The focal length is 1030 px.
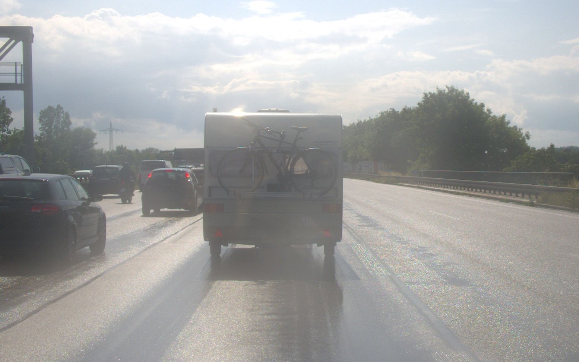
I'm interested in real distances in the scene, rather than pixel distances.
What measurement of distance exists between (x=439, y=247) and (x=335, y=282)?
410 cm

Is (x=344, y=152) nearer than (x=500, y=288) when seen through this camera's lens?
No

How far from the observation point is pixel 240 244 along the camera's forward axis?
52.3 ft

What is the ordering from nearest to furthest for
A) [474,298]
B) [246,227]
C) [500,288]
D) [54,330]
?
[54,330], [474,298], [500,288], [246,227]

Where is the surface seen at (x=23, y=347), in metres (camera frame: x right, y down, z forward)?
(-2.20, 1.40, 8.61)

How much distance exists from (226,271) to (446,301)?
4.70 metres

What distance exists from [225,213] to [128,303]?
395 cm

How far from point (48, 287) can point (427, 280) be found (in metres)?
4.87

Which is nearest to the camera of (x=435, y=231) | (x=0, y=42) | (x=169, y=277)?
(x=169, y=277)

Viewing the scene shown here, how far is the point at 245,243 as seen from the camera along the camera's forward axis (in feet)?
51.9

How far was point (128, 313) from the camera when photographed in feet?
35.4

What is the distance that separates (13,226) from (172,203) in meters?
16.9

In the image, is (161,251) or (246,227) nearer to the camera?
(246,227)

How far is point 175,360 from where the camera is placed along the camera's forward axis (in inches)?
320

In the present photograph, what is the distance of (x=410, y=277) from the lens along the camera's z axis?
14174 mm

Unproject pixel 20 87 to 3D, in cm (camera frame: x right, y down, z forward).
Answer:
(-1233, -415, 4780)

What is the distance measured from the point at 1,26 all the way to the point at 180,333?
1633 inches

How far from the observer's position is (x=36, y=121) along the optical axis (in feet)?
157

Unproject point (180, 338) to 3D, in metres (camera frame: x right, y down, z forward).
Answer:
(-0.94, 1.41, 9.13)

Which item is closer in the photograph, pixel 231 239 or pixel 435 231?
pixel 231 239

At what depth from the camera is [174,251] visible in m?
18.4

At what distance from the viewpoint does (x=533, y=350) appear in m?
8.45

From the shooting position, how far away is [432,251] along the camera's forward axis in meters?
18.6
